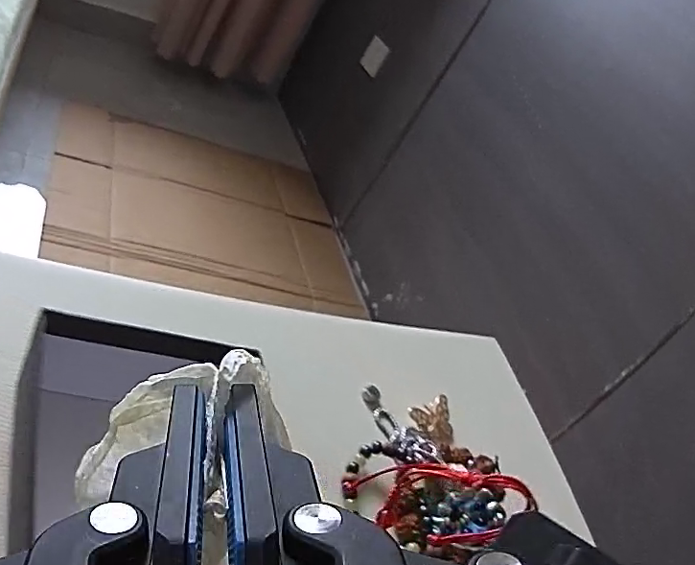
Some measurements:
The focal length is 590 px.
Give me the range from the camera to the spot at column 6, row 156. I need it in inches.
Roughly 38.9 inches from the viewpoint.
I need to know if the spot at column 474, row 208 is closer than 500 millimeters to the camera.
No
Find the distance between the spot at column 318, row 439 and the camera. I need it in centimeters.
Looks like 33.8 centimeters.
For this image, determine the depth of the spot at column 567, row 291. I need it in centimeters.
About 87.5 centimeters from the camera.
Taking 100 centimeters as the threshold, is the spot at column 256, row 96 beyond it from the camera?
Yes
